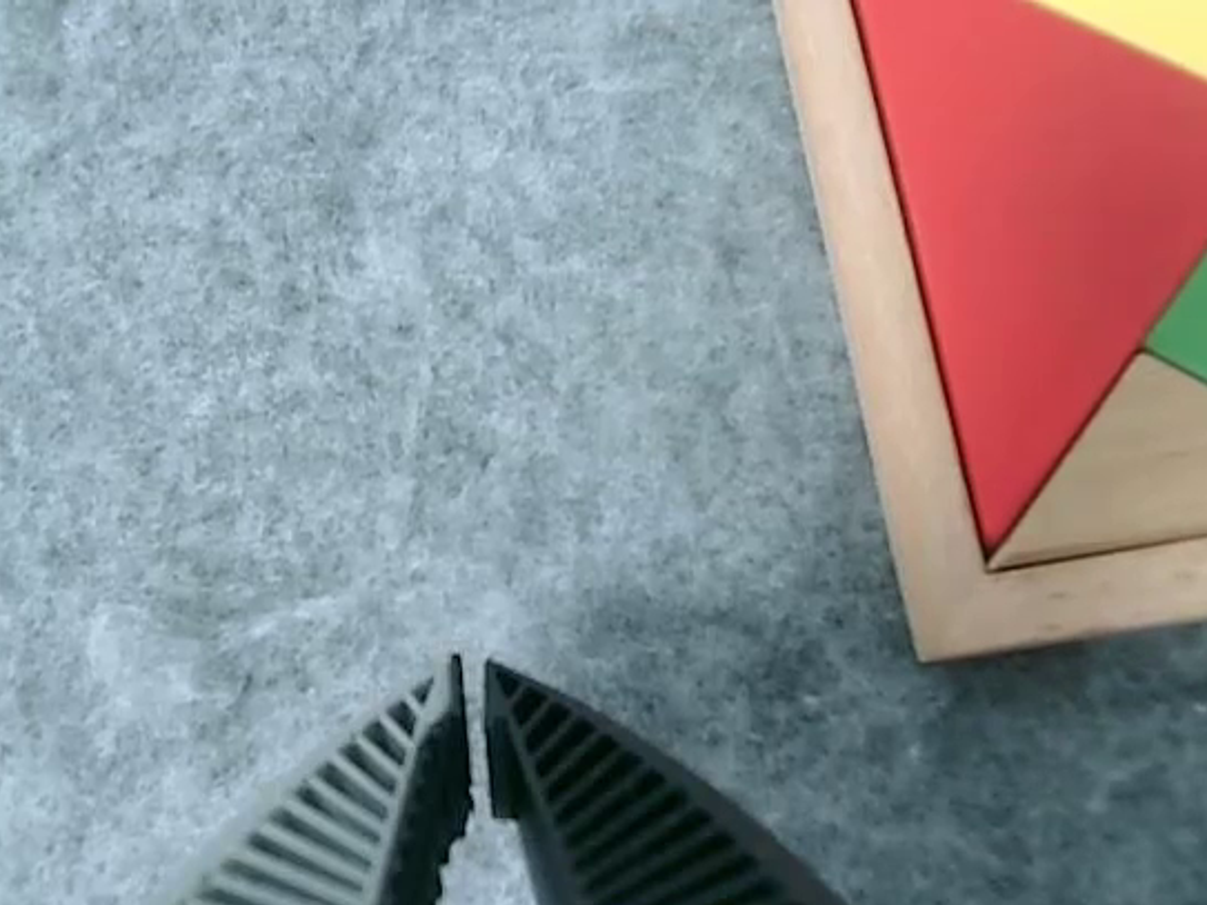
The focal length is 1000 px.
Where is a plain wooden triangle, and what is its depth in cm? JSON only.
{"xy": [1170, 461], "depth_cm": 12.2}
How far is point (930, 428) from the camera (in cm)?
13.1
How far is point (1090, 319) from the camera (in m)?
0.127
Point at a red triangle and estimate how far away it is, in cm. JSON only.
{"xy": [1072, 172], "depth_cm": 13.0}
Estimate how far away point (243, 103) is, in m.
0.176
